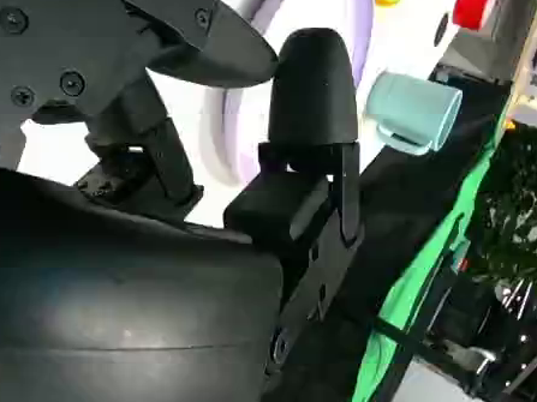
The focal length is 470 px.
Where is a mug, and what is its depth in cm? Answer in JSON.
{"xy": [417, 111], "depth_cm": 53.5}
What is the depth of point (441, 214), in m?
0.969
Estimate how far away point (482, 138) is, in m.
1.066
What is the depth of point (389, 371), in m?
1.168
